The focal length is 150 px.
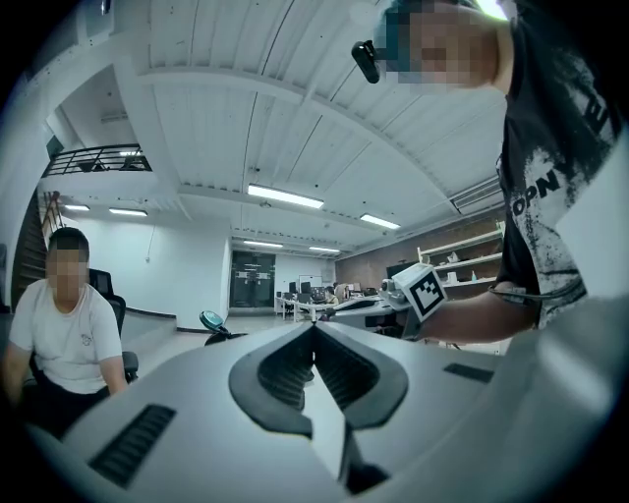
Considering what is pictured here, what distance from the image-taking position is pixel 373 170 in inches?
84.30

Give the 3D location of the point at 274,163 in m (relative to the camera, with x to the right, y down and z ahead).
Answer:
(-0.586, -1.307, 1.990)

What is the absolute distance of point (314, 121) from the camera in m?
1.380

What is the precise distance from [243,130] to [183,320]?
12.902 feet

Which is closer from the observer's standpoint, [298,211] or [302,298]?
[298,211]

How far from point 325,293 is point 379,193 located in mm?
2478

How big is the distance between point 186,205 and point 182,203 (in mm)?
368

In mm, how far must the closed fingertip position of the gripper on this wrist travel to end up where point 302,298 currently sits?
3750

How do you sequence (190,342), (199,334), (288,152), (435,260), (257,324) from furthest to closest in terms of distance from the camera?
(257,324), (435,260), (199,334), (190,342), (288,152)

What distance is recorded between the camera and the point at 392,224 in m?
3.225

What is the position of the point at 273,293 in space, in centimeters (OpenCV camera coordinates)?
(-136.3, 143.2, 482.8)

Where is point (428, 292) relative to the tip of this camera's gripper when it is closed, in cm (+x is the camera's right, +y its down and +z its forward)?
(16.7, 1.0, 7.9)

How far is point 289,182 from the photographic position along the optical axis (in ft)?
7.976

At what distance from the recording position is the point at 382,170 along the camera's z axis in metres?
2.124

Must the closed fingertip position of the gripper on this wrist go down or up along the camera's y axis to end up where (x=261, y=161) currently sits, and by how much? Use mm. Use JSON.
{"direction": "up", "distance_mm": 1375}

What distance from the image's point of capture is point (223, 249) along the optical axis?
11.081 feet

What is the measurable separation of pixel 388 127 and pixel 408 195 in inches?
69.12

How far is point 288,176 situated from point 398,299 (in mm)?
2508

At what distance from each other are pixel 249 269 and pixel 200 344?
2.808 meters

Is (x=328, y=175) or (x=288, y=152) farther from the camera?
(x=328, y=175)

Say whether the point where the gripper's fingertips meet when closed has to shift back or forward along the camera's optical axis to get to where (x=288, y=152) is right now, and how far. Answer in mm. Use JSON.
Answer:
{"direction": "forward", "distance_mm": 1712}

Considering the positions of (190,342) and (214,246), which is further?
(214,246)

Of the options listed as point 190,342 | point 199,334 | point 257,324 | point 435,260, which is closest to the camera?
point 190,342

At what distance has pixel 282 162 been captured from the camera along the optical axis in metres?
1.985

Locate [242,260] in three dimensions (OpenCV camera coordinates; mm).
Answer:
(-2399, 329, 4682)

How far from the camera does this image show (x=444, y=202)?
101.55 inches

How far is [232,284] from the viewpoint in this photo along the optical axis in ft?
14.537
